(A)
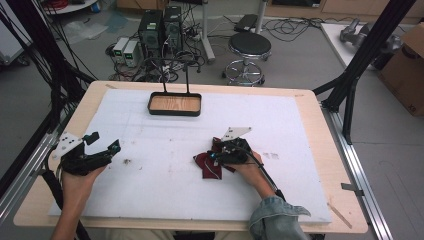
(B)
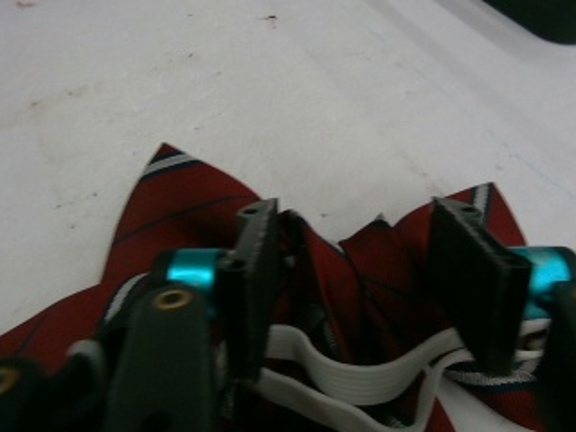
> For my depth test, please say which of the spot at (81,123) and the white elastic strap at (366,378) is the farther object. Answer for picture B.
spot at (81,123)
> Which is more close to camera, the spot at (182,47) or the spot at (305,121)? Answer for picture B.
spot at (305,121)
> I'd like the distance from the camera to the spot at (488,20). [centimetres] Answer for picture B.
20.0
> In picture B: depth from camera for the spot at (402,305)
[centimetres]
9.5
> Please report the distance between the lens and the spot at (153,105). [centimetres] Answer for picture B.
17.3
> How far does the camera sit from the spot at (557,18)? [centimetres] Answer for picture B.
18.0
